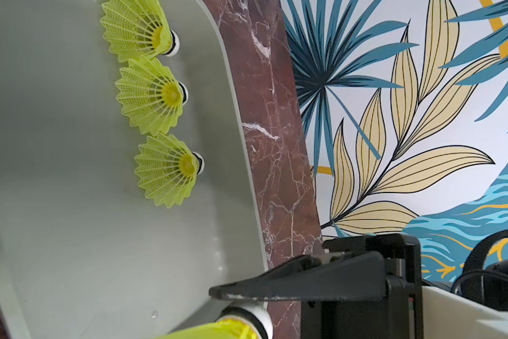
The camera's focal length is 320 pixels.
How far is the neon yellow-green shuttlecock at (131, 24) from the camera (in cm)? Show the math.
Physical span ≈ 6.0 cm
Edges: (104, 38), (162, 10)
Span in the image = sqrt((162 - 104)^2 + (38 - 10)^2) = 64 px
Distance from the camera = focal length * physical span / span in the image = 320 * 6.0 / 64 = 30.0 cm
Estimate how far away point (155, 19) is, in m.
0.30
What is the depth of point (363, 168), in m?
0.70
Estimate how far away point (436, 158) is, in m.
0.63
